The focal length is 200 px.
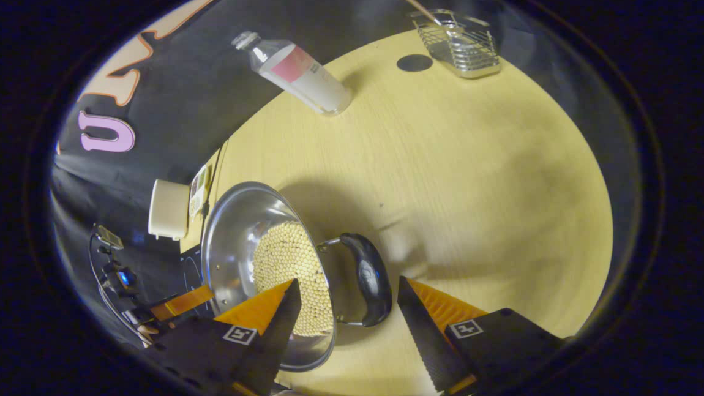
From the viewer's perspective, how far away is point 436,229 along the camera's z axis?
0.565 feet

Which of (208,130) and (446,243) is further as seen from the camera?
(208,130)

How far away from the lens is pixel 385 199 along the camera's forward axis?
0.204m

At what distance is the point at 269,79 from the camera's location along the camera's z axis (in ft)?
0.588

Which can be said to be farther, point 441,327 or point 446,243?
point 446,243

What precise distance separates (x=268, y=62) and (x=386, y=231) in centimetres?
24.9

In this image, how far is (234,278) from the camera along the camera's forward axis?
0.882ft

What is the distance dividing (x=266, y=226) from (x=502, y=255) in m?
0.302

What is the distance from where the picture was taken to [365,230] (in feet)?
0.681

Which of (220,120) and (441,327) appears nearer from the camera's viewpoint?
(441,327)

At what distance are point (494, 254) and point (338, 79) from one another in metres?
0.359

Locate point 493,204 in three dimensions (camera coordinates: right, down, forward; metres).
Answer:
(0.133, 0.006, 0.149)

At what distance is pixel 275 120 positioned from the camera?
345 mm

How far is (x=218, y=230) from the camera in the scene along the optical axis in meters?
0.256

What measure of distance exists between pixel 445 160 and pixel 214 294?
40.6 centimetres

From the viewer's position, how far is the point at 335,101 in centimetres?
23.9

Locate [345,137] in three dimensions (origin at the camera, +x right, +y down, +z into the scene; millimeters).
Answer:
(-8, -91, 247)

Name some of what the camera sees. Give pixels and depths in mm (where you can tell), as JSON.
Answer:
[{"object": "dark disc", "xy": [415, 63], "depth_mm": 214}, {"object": "wire basket", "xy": [460, 46]}, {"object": "pot", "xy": [228, 234], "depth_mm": 266}, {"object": "tilted bottle", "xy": [296, 74], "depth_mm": 178}]
